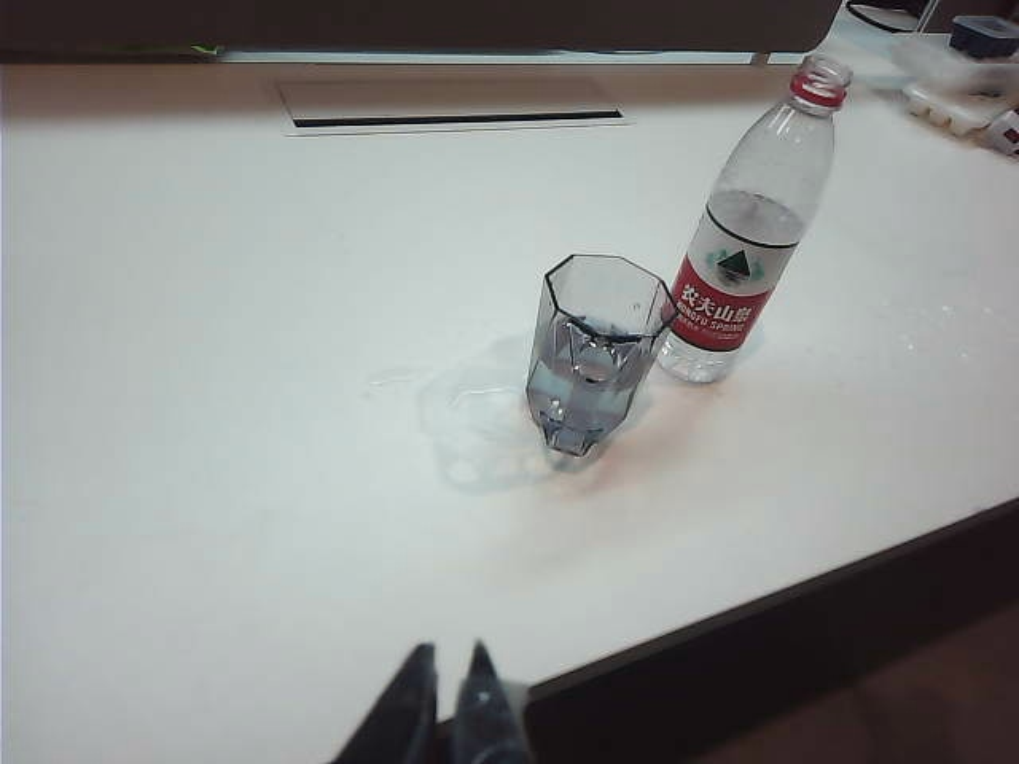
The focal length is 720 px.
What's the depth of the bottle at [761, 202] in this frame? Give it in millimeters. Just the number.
441
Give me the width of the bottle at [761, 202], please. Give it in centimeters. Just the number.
6.1
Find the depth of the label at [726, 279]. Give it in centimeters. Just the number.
47.6
